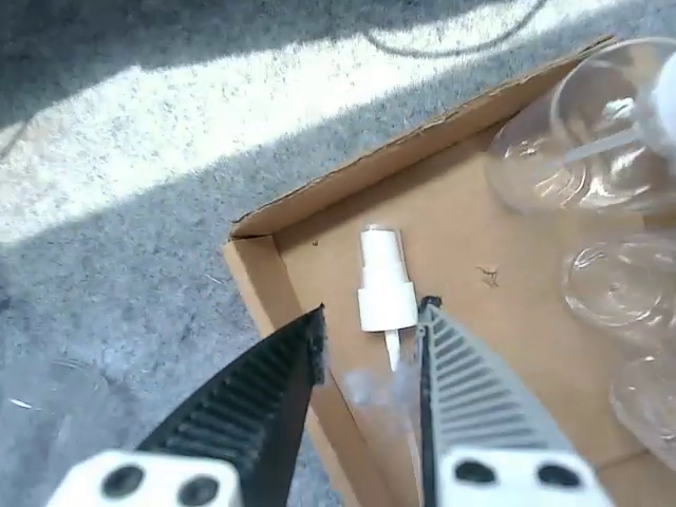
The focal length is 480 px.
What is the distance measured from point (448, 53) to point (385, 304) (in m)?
0.10

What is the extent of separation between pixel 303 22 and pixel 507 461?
182mm

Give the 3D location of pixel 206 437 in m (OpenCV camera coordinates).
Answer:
(-0.024, 0.033, 0.086)

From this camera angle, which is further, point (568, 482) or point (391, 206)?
point (391, 206)

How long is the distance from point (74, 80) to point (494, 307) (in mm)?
206

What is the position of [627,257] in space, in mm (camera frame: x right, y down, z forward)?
(113, 1, 186)

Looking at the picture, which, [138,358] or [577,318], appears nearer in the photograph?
[577,318]

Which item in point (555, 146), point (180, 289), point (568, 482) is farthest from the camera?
point (180, 289)

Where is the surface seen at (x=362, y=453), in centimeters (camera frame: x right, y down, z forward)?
(1.0, 8.0, 19.0)

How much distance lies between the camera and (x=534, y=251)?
0.19 meters

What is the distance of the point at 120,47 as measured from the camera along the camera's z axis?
0.21 m

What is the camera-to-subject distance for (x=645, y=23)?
0.18 m

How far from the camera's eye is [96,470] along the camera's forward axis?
0.245 ft

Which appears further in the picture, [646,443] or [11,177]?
[11,177]

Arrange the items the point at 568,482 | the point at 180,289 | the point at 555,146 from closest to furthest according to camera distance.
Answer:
the point at 568,482, the point at 555,146, the point at 180,289

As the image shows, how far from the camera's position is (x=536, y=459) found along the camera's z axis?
8.1cm

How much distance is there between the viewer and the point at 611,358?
189mm

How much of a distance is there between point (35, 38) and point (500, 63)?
0.20 meters

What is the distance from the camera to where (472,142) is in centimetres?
19.1

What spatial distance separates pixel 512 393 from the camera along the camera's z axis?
99 millimetres

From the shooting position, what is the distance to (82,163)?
0.21 meters

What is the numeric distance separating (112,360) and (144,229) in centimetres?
6.1

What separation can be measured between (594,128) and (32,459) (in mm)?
281
